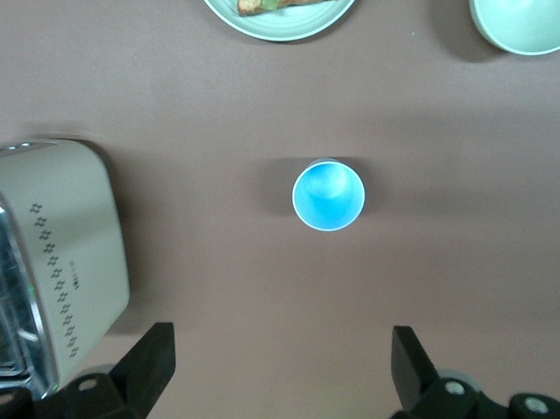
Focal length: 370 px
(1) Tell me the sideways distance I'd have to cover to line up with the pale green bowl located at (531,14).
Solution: Right: 256 millimetres.
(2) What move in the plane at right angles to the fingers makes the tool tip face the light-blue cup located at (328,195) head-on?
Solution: Right: 37 millimetres, up: 49 millimetres.
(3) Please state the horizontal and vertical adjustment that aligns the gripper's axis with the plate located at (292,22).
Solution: Left: 7 millimetres, up: 246 millimetres.
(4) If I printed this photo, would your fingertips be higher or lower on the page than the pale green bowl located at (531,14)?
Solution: Lower.
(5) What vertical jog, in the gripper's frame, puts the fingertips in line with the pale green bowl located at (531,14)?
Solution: Up: 251 millimetres.
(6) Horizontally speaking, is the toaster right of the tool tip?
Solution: No.
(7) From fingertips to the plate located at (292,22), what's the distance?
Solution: Approx. 364 millimetres.
